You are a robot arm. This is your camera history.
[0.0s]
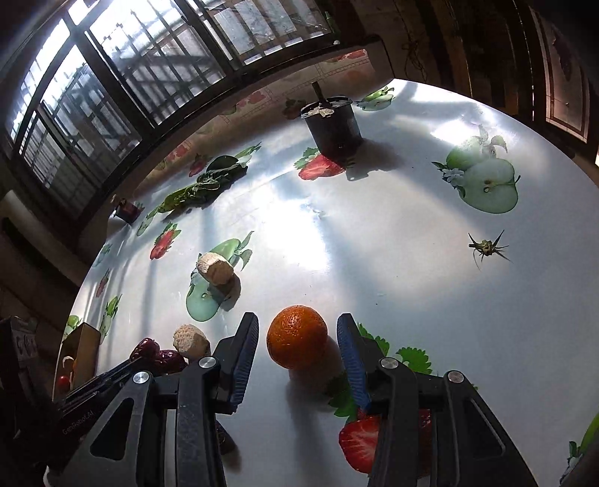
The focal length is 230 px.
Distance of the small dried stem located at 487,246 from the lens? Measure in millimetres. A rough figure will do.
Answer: 111
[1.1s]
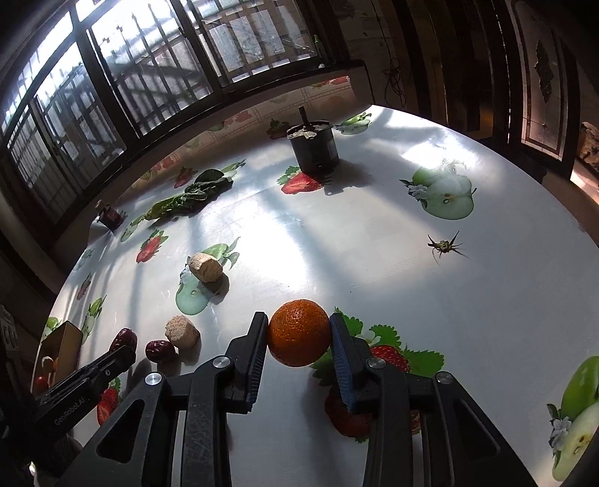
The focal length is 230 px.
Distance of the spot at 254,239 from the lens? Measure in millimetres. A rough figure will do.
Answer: 236
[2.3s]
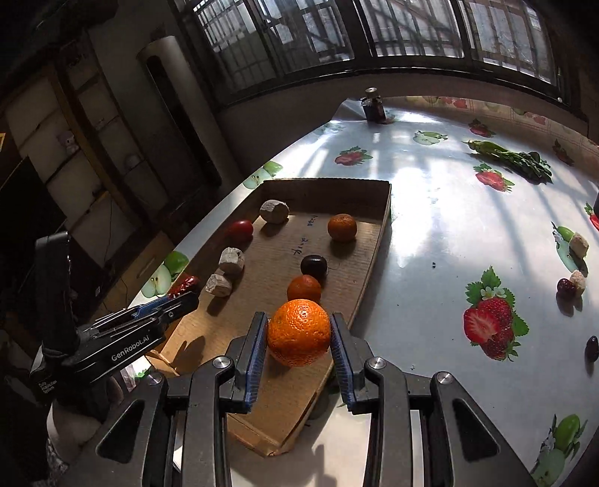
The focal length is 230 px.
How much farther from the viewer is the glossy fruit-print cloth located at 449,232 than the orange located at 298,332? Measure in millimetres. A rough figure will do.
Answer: 113
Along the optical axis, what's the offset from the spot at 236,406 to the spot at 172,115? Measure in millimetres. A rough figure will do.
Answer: 1274
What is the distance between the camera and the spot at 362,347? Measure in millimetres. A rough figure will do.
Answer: 90
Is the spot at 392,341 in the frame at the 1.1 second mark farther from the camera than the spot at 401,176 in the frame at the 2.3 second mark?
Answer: no
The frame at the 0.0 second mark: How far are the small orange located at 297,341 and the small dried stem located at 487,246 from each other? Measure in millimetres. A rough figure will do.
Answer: 133
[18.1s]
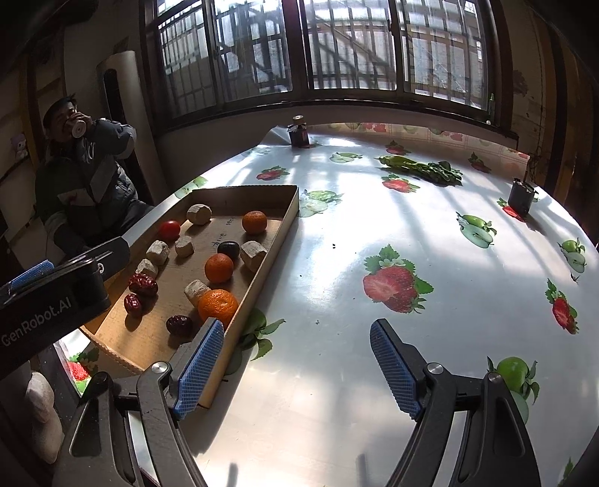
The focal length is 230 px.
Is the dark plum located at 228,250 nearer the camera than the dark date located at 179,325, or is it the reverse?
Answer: dark date
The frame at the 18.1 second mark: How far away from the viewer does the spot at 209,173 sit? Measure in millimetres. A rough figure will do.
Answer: 474
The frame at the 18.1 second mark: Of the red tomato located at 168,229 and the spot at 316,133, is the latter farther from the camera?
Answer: yes
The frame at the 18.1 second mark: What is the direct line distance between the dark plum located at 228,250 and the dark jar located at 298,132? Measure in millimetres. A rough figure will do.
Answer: 523
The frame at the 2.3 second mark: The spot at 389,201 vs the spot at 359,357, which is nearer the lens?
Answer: spot at 359,357
